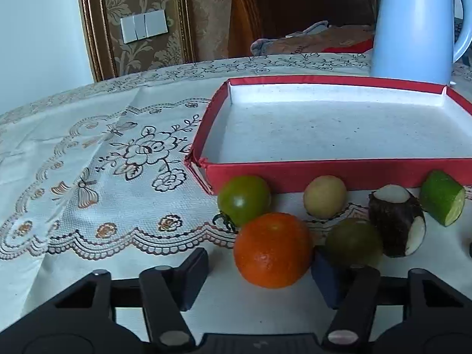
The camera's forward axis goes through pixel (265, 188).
Prompt: Report the vector from the camera to the pale blue kettle as three numbers in cm, with axes x right, y up, z forward.
Response: [23.8, 25.2, 33.2]

